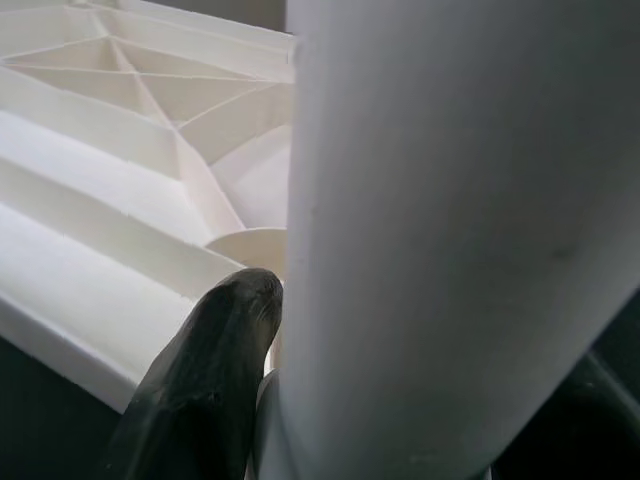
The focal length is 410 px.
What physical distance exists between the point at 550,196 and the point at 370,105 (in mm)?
26

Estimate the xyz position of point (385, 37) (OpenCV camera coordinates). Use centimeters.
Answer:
(0.9, -2.6, 5.3)

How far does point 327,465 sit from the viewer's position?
0.060m

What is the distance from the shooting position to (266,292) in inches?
3.29

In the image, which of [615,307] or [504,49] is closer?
[504,49]

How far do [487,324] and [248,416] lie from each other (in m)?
0.039

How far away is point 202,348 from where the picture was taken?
63mm

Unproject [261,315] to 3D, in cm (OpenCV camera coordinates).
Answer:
(-1.1, 1.5, 7.7)

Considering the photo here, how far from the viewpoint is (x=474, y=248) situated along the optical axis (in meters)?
0.051

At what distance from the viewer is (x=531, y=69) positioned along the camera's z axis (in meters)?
0.043

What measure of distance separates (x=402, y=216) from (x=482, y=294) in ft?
0.049

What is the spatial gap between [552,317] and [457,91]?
3.5cm

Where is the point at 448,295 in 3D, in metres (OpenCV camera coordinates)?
(0.017, 0.008, 0.055)

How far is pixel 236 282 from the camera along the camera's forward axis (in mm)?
84

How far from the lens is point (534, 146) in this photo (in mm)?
45

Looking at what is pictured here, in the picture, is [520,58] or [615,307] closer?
[520,58]

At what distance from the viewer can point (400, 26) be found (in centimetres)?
5.0

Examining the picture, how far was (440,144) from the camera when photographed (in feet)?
0.162
